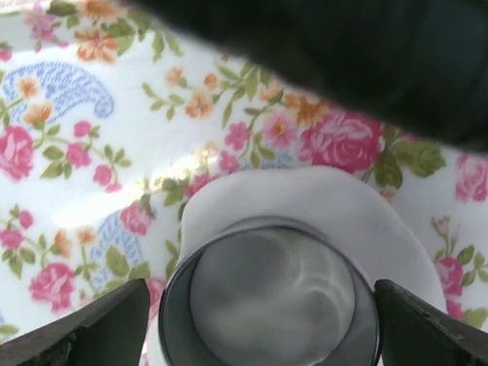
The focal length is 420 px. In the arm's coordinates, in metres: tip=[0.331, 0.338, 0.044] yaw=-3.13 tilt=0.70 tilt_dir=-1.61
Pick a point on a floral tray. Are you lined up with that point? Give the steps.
Floral tray: pixel (52, 119)
Going straight down, the gripper lands at: (260, 275)
Gap right in the image ≈ -0.077 m
Gap up in the image ≈ 0.058 m
Image right, in the arm's axes = (cos(yaw), sin(yaw)) = (cos(-3.13), sin(-3.13)) = (-1.000, -0.012)
Image up, in the arm's axes = (-sin(yaw), cos(yaw)) = (0.012, -1.000)
Move = gap right × image right + gap up × image up = -0.077 × (-1.000, -0.012) + 0.058 × (0.012, -1.000) = (0.078, -0.057) m
New position = tip + move = (0.331, 0.338) + (0.078, -0.057) = (0.409, 0.281) m
Length of the move = √(0.078² + (-0.057)²) = 0.097 m
Lined up (within 0.02 m)? 0.097 ≥ 0.02, so no
